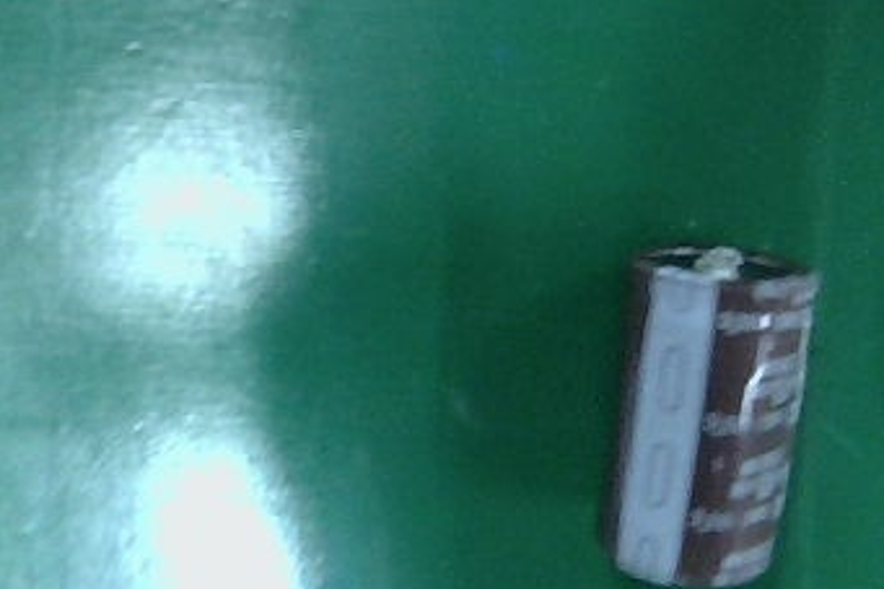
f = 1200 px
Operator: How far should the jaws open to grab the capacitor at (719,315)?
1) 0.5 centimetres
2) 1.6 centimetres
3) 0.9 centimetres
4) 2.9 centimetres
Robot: 4
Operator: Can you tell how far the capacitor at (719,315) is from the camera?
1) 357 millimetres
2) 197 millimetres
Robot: 2
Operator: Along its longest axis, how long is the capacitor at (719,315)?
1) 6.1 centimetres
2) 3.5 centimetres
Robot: 1
